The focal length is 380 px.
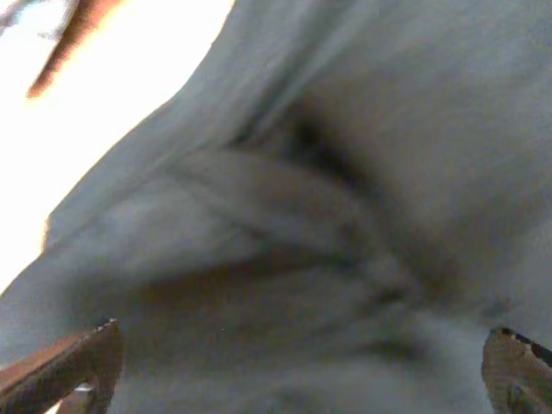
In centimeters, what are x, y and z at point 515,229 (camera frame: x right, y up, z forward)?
(9.0, -0.8, 13.5)

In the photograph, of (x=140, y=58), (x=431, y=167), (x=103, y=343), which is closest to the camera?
(x=103, y=343)

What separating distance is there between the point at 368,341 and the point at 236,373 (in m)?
0.057

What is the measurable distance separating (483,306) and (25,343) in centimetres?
19.9

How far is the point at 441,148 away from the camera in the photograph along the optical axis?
0.458 feet

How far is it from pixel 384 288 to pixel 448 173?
5.1 centimetres

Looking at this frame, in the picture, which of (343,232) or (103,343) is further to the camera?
(343,232)

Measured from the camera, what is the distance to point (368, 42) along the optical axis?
0.470 ft

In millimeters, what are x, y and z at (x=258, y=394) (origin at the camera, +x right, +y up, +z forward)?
(-7, -79, 159)

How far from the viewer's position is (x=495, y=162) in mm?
136

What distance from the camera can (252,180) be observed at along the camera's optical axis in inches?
6.12

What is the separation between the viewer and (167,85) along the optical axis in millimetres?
161

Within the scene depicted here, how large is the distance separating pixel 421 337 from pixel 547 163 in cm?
8.1

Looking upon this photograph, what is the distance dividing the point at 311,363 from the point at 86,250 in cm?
10.8

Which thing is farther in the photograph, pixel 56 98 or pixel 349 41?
pixel 56 98

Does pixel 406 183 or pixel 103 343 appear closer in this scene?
pixel 103 343

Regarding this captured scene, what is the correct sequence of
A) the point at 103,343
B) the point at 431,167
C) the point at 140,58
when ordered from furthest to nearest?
the point at 140,58, the point at 431,167, the point at 103,343

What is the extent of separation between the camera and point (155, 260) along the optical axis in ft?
0.542

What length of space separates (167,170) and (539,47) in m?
0.152

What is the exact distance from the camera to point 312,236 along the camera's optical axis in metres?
0.151

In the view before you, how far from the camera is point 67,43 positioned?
169mm

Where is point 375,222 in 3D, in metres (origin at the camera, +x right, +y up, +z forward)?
(0.039, -0.006, 0.146)

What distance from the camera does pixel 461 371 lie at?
0.464ft
